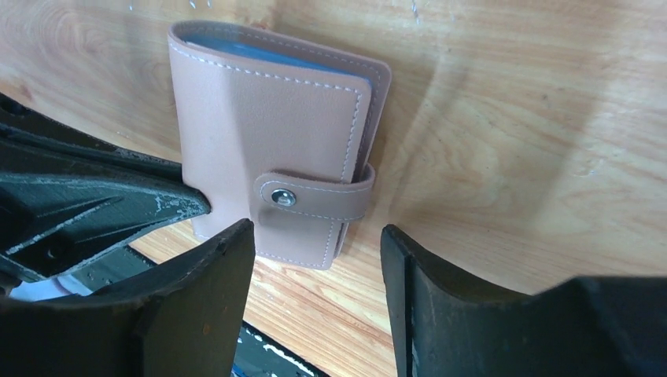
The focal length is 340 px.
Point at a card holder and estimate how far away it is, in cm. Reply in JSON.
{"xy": [268, 126], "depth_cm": 11.8}
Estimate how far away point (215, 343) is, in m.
0.098
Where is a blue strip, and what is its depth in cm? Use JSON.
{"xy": [237, 49], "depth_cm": 11.7}
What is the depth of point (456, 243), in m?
0.140
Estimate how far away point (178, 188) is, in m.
0.148
